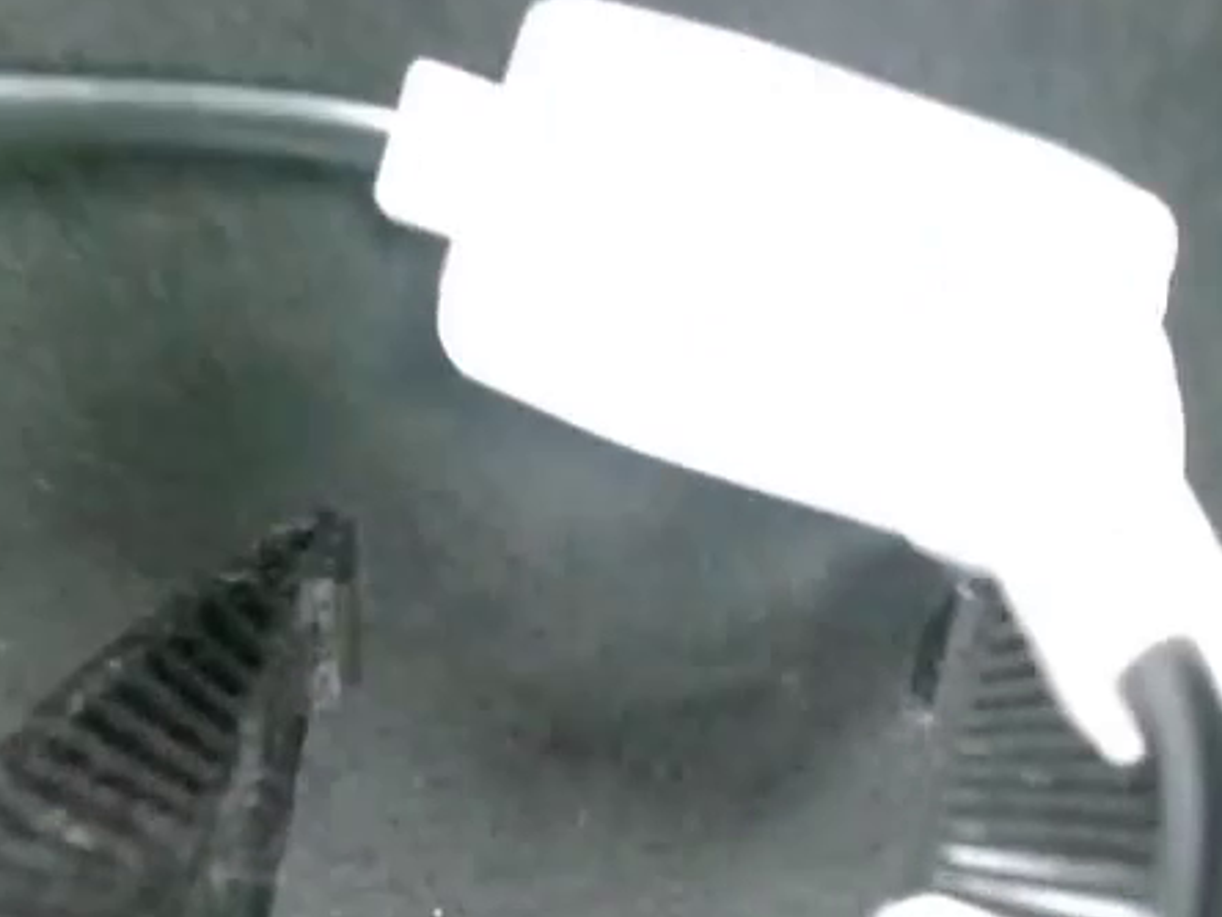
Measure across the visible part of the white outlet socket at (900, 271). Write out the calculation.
Real span ~ 3.6 cm
Edges: (769, 494), (989, 122)
Apparent span = sqrt((989 - 769)**2 + (494 - 122)**2) = 432 px
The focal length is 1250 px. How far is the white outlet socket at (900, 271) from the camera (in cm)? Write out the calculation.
Depth = focal length * real span / apparent span = 1250 * 3.6 / 432 = 10.4 cm
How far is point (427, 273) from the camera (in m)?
0.12
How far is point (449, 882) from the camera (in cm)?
15.1
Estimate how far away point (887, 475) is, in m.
0.10
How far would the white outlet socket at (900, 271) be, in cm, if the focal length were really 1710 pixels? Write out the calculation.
Depth = focal length * real span / apparent span = 1710 * 3.6 / 432 = 14.2 cm
